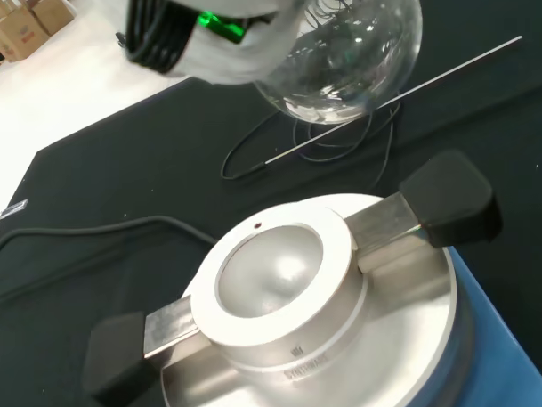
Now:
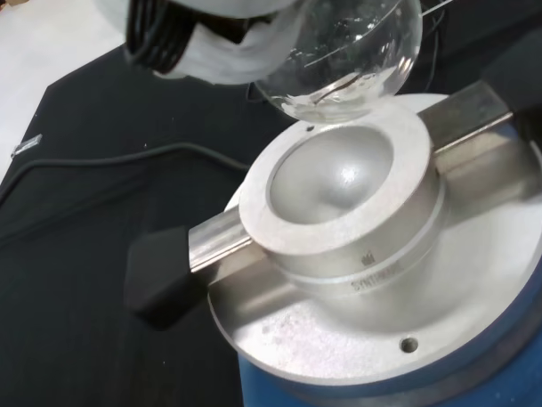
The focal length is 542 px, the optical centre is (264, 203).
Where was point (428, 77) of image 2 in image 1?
[381, 165]
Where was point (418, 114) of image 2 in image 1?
[345, 220]
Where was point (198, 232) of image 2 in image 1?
[154, 319]
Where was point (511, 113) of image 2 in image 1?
[419, 225]
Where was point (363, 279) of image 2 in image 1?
[294, 368]
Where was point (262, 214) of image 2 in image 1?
[210, 304]
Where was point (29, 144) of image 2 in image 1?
[15, 209]
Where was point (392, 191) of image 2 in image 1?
[318, 290]
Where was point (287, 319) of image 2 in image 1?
[229, 404]
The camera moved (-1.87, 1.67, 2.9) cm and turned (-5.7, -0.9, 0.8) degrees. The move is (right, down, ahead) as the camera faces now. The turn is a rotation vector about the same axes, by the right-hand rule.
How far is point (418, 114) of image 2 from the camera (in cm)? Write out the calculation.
In image 1: (345, 220)
Lens distortion: small
Corrected for the turn = (345, 220) rotated by (5.7, 0.9, -0.8) degrees = (354, 165)
Disparity in x = 354 − 418 = -64 px
Pixels from centre = 354 − 264 = 90 px
Depth = (focal length × move right − pixels from centre × move ahead) / disparity = (542 × (-1.87) − 90 × 2.9) / (-64) = (-1013.54 − 261) / (-64) = -1274.54 / (-64) = 19.9 cm
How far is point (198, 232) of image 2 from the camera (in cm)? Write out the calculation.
In image 1: (154, 319)
Lens distortion: small
Corrected for the turn = (154, 319) rotated by (5.7, 0.9, -0.8) degrees = (166, 265)
Disparity in y = 265 − 232 = 33 px
Pixels from centre = 265 − 203 = 62 px
Depth = (focal length × move down − pixels from centre × move ahead) / disparity = (542 × 1.67 − 62 × 2.9) / 33 = (905.14 − 179.8) / 33 = 725.34 / 33 = 22.0 cm
